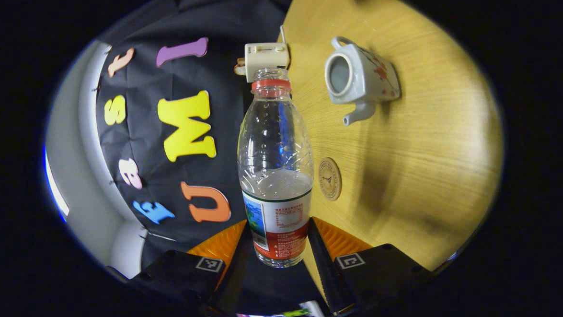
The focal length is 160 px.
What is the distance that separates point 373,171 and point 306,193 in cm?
8.7

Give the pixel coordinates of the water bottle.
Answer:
[275, 163]

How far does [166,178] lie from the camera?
656 mm

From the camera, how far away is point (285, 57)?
14.92 inches

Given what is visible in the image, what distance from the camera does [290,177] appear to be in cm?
9.7

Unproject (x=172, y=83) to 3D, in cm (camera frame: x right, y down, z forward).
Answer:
(-51.4, -40.0, 49.9)

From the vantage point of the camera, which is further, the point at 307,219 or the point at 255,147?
the point at 307,219

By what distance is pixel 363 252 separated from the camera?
66mm

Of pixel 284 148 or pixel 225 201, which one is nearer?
pixel 284 148

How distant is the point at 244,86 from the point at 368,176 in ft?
1.995

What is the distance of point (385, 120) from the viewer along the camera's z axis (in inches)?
4.46

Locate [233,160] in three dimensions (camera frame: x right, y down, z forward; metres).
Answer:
(-0.211, 0.012, 0.644)

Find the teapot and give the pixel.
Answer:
[360,76]

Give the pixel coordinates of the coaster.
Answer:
(329, 179)

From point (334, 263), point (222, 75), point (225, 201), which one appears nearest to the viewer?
point (334, 263)

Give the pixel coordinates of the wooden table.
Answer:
(429, 149)

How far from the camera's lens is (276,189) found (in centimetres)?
9.6

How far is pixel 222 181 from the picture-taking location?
2.191 feet

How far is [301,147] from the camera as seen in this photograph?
0.100m

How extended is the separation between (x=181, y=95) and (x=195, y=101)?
0.090 m

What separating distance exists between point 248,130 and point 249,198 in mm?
54
